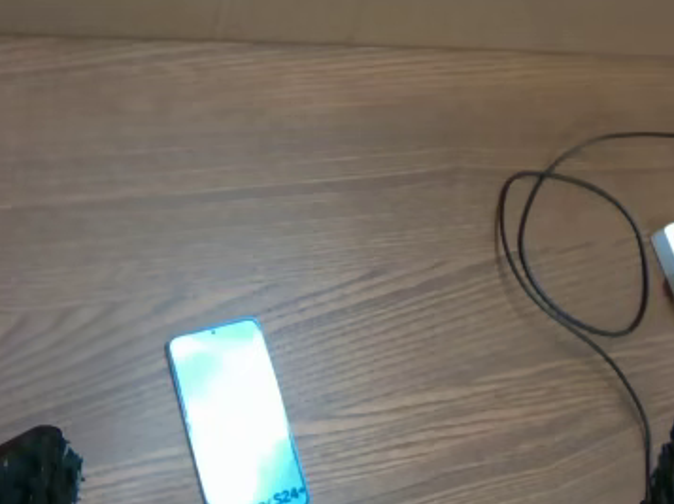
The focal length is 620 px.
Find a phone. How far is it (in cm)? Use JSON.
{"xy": [236, 425], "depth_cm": 48.1}
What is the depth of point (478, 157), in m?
0.681
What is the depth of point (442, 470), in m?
0.535
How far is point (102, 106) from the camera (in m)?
0.543
